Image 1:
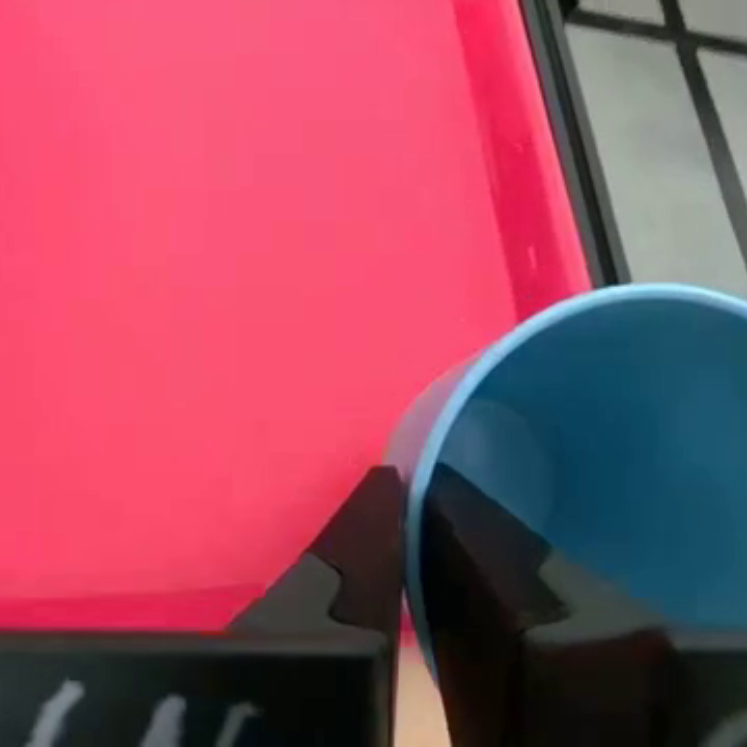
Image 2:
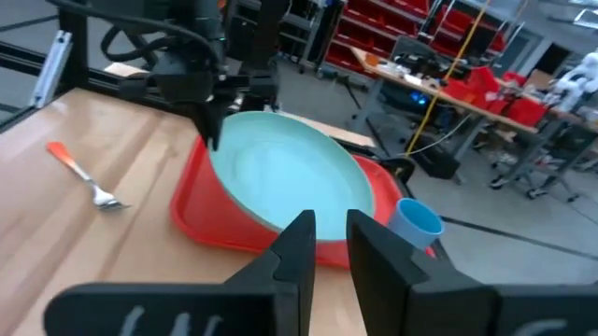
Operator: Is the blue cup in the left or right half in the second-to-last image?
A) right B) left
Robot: A) right
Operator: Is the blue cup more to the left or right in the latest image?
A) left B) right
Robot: B) right
